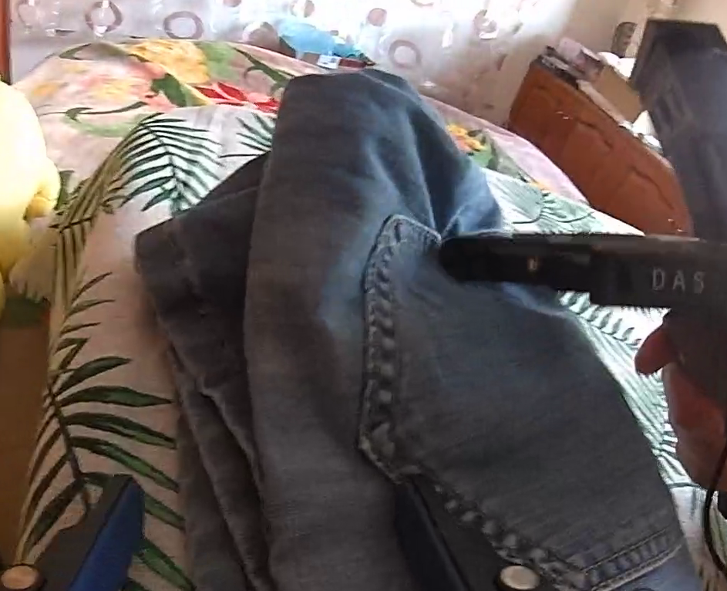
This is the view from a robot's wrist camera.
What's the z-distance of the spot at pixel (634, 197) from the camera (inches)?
about 61.8 in

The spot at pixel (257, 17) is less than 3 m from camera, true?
yes

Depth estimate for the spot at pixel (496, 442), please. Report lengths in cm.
about 12.1 cm

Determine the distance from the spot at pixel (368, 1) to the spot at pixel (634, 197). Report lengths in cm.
about 128.8 cm

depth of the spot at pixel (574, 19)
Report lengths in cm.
about 191.5 cm

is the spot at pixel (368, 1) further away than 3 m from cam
no

